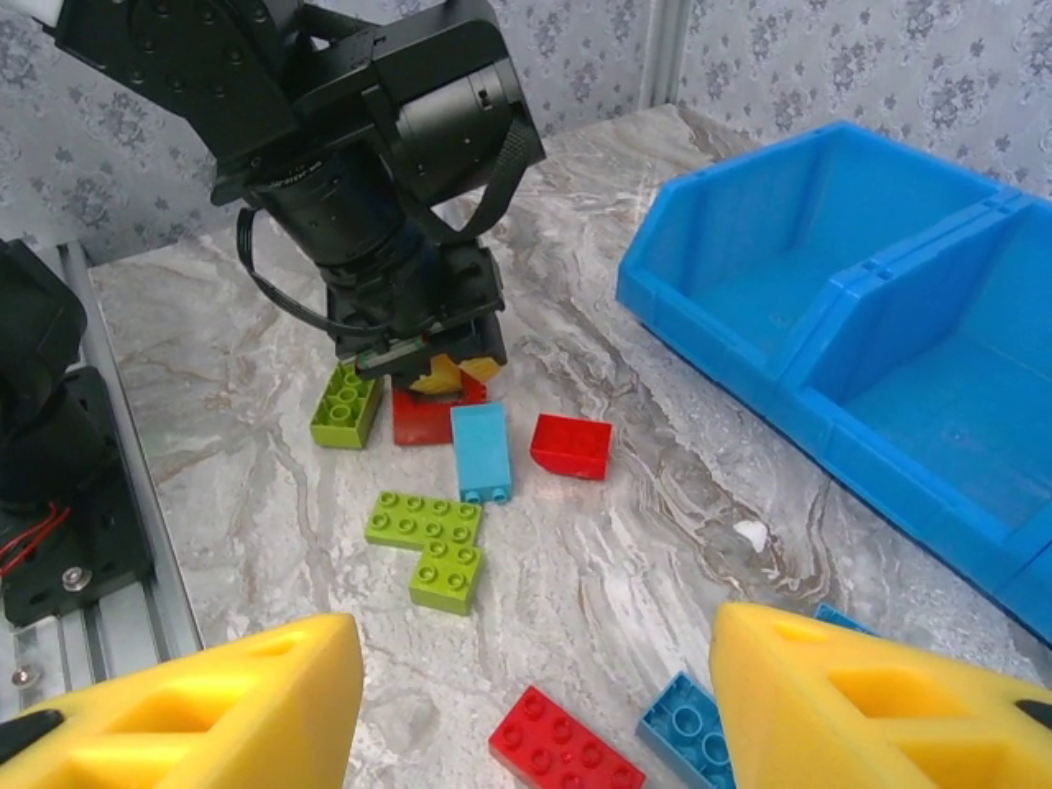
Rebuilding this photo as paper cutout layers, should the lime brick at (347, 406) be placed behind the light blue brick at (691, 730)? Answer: yes
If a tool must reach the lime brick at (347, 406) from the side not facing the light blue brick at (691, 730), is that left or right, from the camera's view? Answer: left
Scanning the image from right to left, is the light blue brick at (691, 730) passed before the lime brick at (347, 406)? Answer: yes
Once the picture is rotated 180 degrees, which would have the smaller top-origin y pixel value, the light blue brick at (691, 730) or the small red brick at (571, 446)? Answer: the light blue brick
